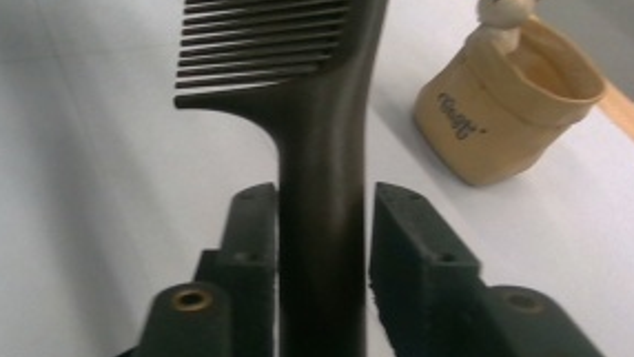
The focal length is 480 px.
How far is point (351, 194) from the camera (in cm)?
9.0
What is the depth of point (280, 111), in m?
0.090
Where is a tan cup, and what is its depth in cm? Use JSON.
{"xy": [502, 103], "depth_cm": 26.0}
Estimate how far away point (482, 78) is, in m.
0.266
